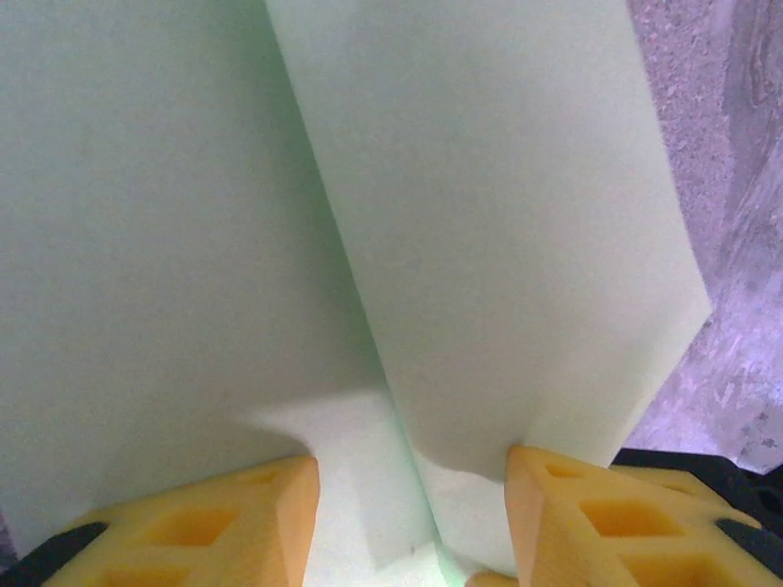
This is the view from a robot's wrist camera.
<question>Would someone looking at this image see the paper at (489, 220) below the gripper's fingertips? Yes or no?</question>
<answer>No.</answer>
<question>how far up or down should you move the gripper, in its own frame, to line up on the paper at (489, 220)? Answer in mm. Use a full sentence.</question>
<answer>The up/down offset of the paper at (489, 220) from the tool axis, in the gripper frame, is 46 millimeters up.</answer>
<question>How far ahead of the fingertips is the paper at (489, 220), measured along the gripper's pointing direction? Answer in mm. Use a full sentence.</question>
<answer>Ignoring sideways offset, the paper at (489, 220) is ahead of the fingertips along the approach axis by 16 millimeters.</answer>
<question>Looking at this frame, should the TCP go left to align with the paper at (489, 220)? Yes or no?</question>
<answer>no</answer>
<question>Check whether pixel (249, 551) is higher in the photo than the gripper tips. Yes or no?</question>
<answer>No.</answer>
